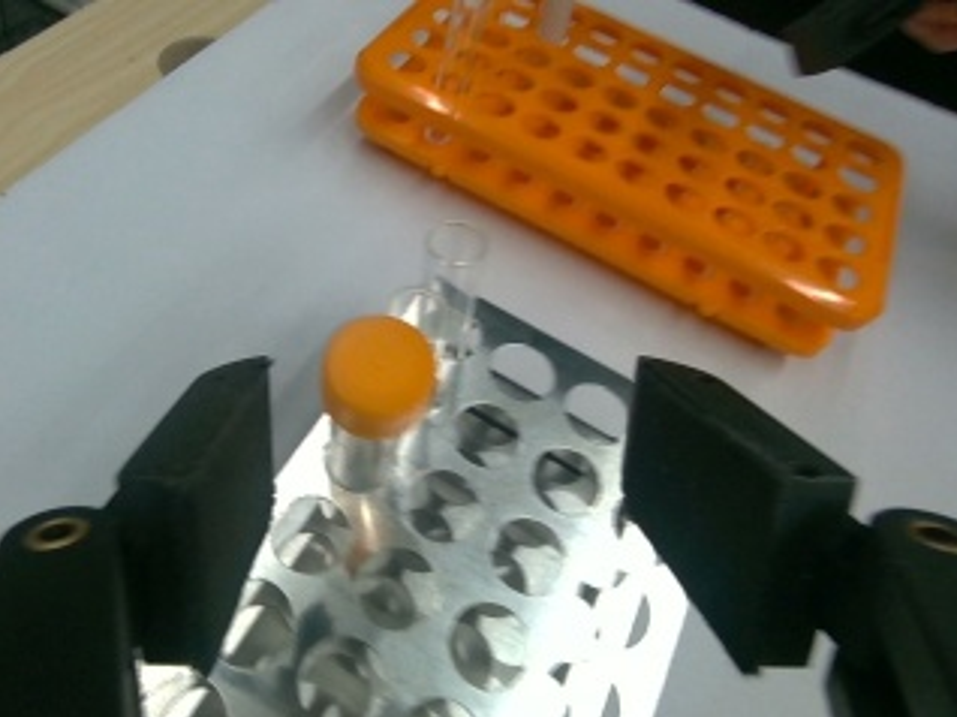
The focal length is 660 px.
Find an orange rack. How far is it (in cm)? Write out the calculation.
Position in the image: (711, 188)
Opposite edges: (379, 37), (887, 272)
Apparent size = sqrt((887 - 379)^2 + (272 - 37)^2) = 560 px
Actual size: about 24.0 cm
Distance = focal length * actual size / apparent size = 660 * 24.0 / 560 = 28.3 cm
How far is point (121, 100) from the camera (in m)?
0.353
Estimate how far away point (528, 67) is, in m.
0.302
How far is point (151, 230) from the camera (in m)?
0.285
